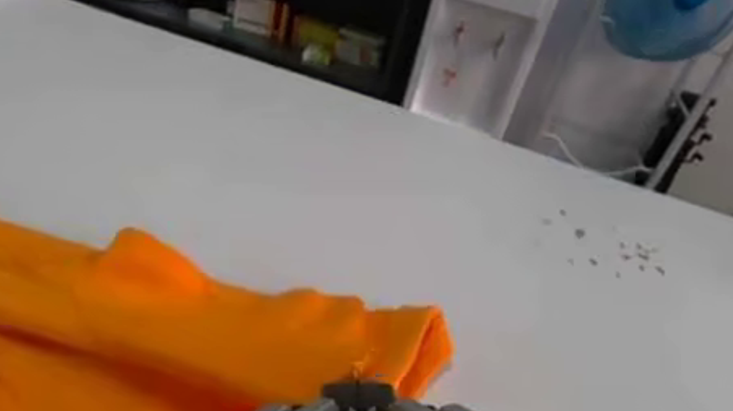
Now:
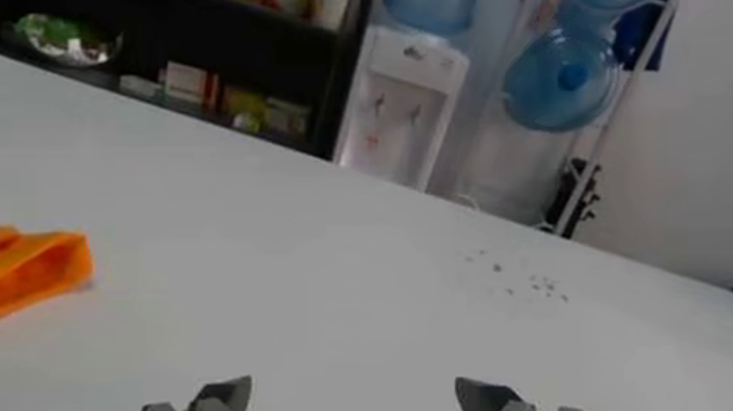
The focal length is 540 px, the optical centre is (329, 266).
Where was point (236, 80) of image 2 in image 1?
[306, 9]
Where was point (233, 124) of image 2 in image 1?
[301, 58]
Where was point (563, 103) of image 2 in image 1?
[677, 25]
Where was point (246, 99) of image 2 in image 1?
[316, 30]
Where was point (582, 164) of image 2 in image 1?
[694, 99]
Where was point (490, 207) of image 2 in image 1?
[579, 147]
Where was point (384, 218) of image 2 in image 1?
[451, 172]
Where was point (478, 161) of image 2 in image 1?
[569, 95]
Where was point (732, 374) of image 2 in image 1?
out of view
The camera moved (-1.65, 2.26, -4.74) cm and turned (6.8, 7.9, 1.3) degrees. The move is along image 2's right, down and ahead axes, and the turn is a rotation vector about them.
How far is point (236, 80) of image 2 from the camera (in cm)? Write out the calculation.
Same point in image 1: (306, 9)
Lens distortion: small
With the camera's turn undone = (306, 9) rotated by (-6.8, -7.9, -1.3) degrees = (228, 82)
Parallax in x = 228 - 236 = -8 px, too small to triangulate
Estimated depth ≈ 191.6 cm
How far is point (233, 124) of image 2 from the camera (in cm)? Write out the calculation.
Same point in image 1: (301, 58)
Lens distortion: small
With the camera's turn undone = (301, 58) rotated by (-6.8, -7.9, -1.3) degrees = (224, 127)
Parallax in x = 224 - 233 = -9 px, too small to triangulate
Estimated depth ≈ 179.2 cm
